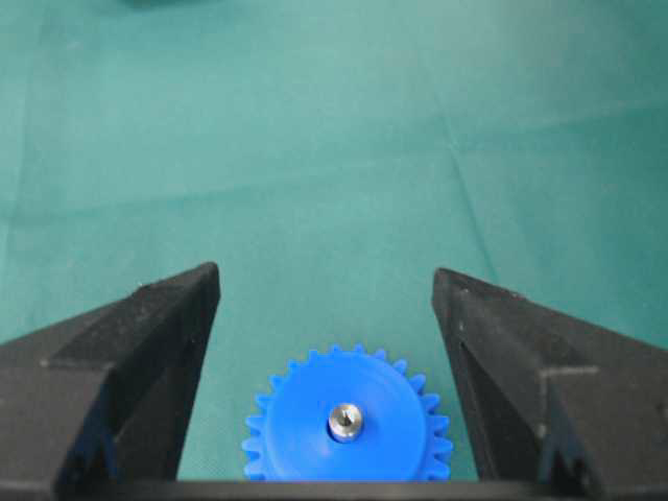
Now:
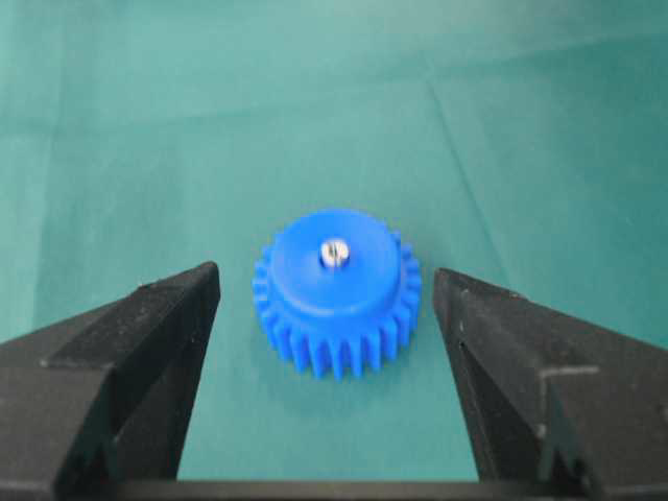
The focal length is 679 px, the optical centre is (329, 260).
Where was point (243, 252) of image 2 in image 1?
[234, 379]
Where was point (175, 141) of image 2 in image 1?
[156, 230]
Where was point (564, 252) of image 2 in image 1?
hidden
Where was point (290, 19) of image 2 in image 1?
[290, 73]
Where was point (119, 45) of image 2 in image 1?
[92, 104]
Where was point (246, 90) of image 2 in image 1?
[239, 164]
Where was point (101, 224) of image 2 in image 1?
hidden
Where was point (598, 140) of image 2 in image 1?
[654, 235]
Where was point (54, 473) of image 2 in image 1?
on the gripper
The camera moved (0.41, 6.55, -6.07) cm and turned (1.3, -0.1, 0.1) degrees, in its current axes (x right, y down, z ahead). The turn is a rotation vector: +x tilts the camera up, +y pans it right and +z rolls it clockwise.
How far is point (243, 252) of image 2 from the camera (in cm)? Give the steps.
Same point in image 1: (234, 379)
Lens distortion: small
Corrected for the turn = (234, 379) rotated by (-1.3, 0.1, -0.1) degrees = (235, 395)
Disparity in y = 395 - 252 = 143 px
Pixels from centre = 395 - 260 = 135 px
Depth = (focal length · move down - pixels from centre · move ahead) / disparity = (679 · 6.55 - 135 · (-6.07)) / 143 = (4447.45 - (-819.45)) / 143 = 5266.9 / 143 = 36.8 cm
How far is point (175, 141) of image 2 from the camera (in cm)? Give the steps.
Same point in image 1: (156, 230)
Lens distortion: small
Corrected for the turn = (156, 230) rotated by (-1.3, 0.1, -0.1) degrees = (157, 246)
Disparity in y = 246 - 141 = 105 px
Pixels from centre = 246 - 260 = -14 px
Depth = (focal length · move down - pixels from centre · move ahead) / disparity = (679 · 6.55 - (-14) · (-6.07)) / 105 = (4447.45 - 84.98) / 105 = 4362.47 / 105 = 41.5 cm
